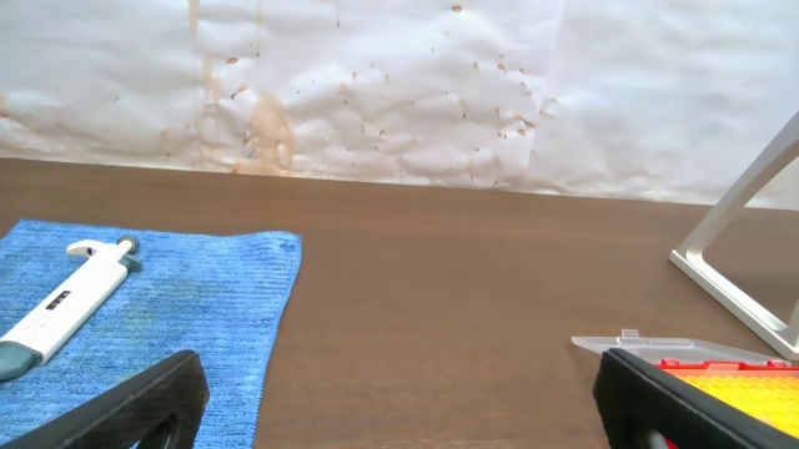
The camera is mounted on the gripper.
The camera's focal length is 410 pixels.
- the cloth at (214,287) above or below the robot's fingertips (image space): above
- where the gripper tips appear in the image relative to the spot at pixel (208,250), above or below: below
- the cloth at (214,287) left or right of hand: left
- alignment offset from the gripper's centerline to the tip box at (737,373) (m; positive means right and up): 0.217, -0.128
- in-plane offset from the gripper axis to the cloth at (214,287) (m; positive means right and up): -0.177, -0.142
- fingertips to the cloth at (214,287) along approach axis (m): 0.225
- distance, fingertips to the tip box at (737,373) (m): 0.286
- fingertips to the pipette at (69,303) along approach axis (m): 0.162
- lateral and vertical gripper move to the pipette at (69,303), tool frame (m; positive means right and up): -0.258, -0.116
